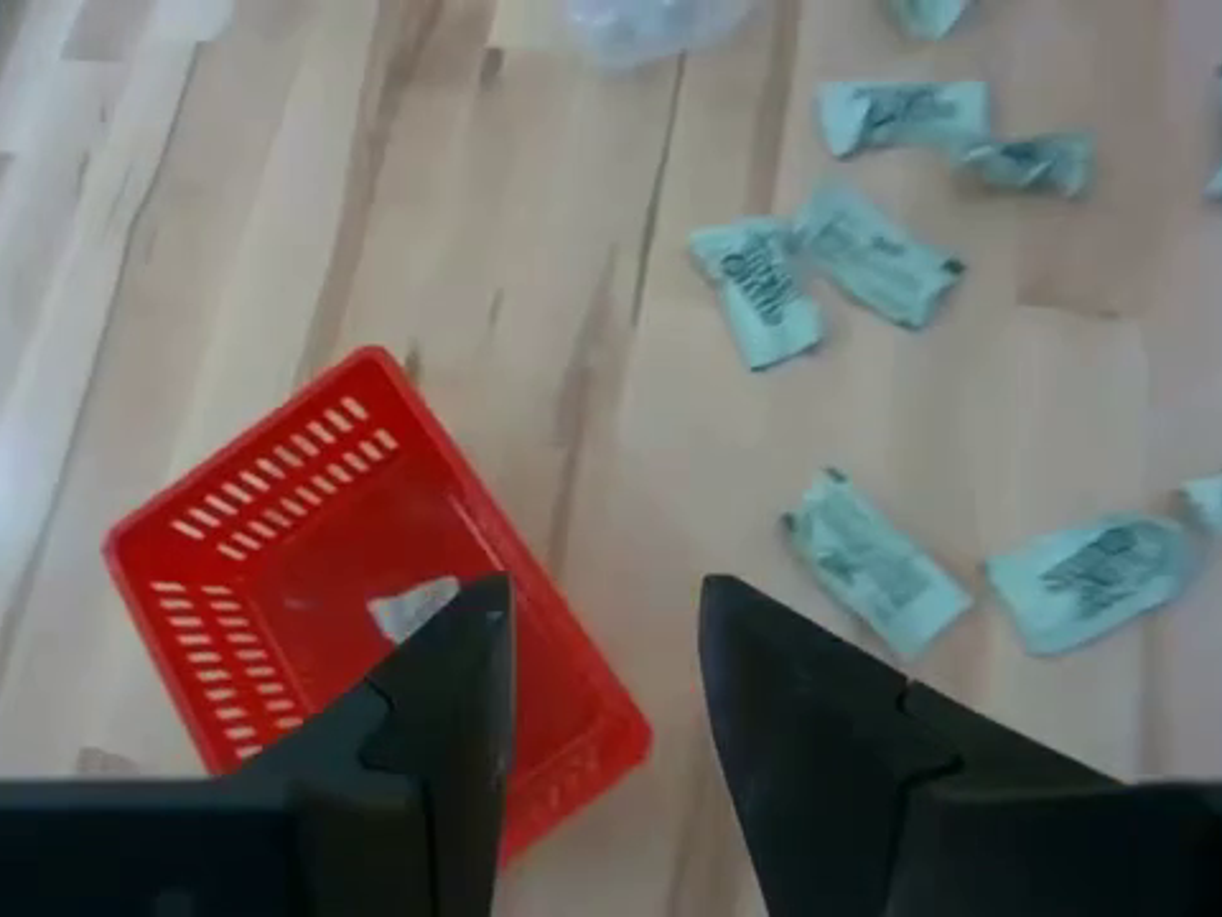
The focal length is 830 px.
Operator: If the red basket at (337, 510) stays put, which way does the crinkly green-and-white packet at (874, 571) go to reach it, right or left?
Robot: Left.
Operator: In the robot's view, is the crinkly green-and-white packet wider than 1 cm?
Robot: Yes.
